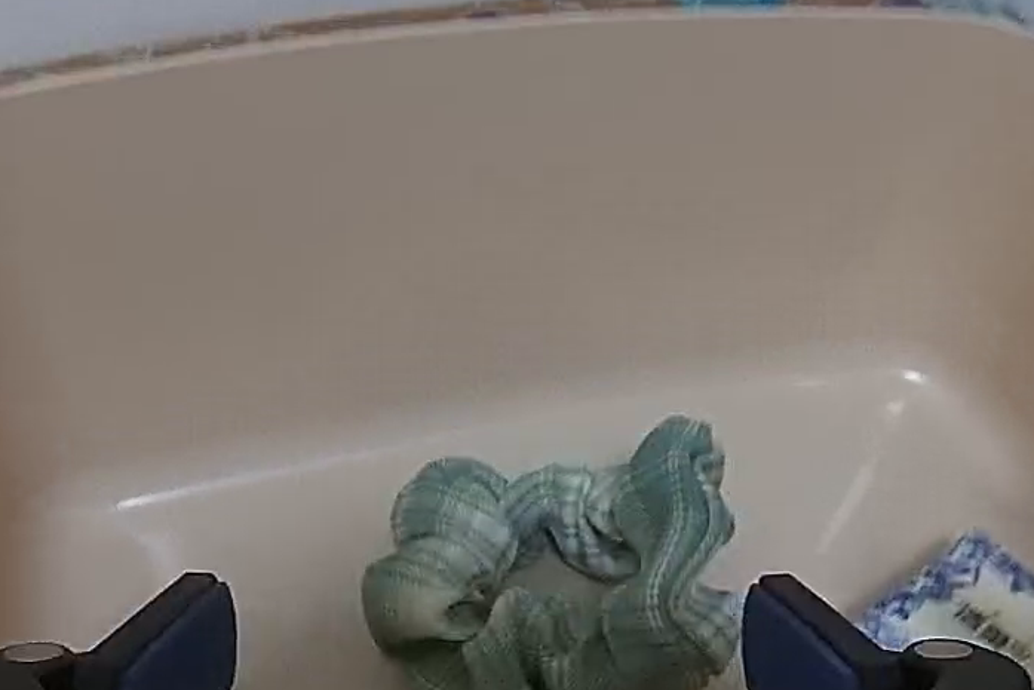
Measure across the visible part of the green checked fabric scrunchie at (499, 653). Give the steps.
Physical size ≈ 7.5 cm
Edge pixels: (367, 621), (710, 558)
Apparent size = sqrt((710 - 367)^2 + (621 - 558)^2) = 349 px
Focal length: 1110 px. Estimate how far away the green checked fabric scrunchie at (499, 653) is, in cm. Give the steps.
Distance = focal length * physical size / apparent size = 1110 * 7.5 / 349 = 23.9 cm
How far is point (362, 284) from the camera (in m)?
0.26
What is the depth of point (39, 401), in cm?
24.6
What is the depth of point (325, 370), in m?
0.27
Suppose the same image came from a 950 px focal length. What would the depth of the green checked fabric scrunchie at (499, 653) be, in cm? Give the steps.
Distance = focal length * physical size / apparent size = 950 * 7.5 / 349 = 20.4 cm
